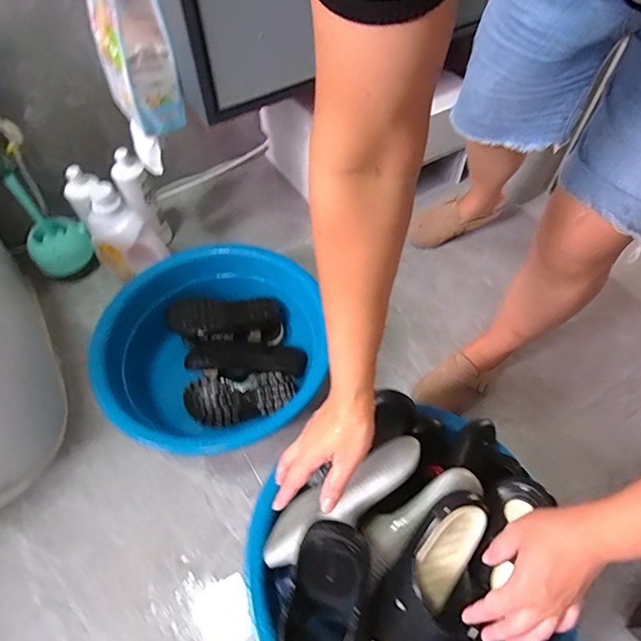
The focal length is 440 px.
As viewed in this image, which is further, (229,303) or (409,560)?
(229,303)

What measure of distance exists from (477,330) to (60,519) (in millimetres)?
949

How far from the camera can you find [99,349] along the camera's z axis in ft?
2.77

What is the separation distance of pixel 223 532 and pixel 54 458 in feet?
1.27

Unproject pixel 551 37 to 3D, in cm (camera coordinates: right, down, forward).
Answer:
(26.9, -33.0, 51.5)

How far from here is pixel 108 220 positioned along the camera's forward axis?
3.120 feet

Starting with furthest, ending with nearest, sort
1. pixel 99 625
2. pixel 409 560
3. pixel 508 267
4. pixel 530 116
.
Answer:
pixel 508 267 > pixel 99 625 > pixel 530 116 > pixel 409 560

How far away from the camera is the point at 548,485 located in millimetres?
829

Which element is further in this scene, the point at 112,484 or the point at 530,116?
the point at 112,484

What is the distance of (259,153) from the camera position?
1410mm

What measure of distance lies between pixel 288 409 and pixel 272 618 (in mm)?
306

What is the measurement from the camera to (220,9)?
65.6 cm

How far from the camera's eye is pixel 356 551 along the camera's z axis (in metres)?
0.48

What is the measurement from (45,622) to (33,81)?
1101mm

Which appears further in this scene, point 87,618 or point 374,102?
point 87,618

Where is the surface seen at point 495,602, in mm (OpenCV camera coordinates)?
(165, 266, 418)

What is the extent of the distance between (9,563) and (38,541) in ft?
0.17

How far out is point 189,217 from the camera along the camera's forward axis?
1.27 metres

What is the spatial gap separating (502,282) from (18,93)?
47.81 inches

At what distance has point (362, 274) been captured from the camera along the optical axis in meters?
0.35

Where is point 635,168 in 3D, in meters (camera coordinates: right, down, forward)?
(0.335, -0.162, 0.472)

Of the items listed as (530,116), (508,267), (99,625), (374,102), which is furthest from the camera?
(508,267)

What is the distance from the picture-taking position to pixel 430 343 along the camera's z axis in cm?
103.7
